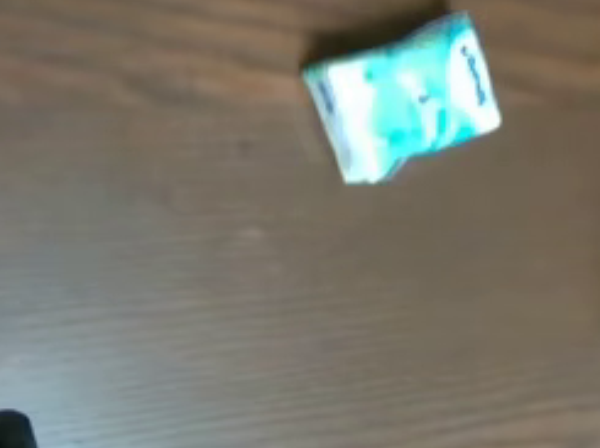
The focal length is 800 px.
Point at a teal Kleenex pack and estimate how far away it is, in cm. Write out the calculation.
Pixel: (402, 94)
Opposite edges: (327, 129), (488, 71)
Size in pixels = sqrt((488 - 327)^2 + (129 - 71)^2) = 171 px
Physical size ≈ 7.4 cm
Distance = focal length * physical size / size in pixels = 800 * 7.4 / 171 = 34.6 cm
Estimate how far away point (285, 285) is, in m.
0.34
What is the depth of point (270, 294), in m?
0.33
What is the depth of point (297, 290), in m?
0.34
